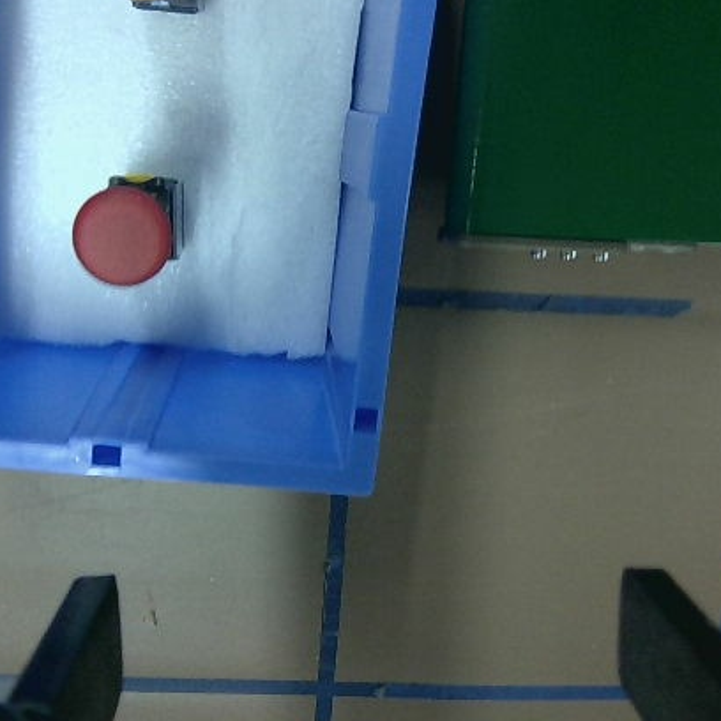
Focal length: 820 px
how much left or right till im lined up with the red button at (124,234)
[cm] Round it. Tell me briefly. Measured left/right from the fingertips, the red button at (124,234) sits 8 cm to the left.
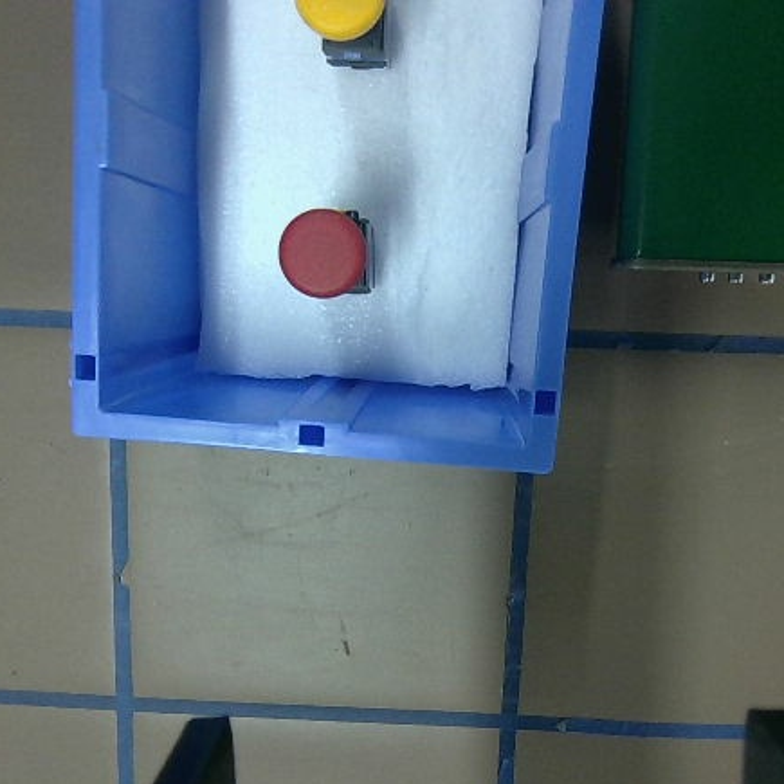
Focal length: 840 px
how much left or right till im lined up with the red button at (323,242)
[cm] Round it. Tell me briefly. Measured left/right from the fingertips, the red button at (323,242) sits 5 cm to the left.
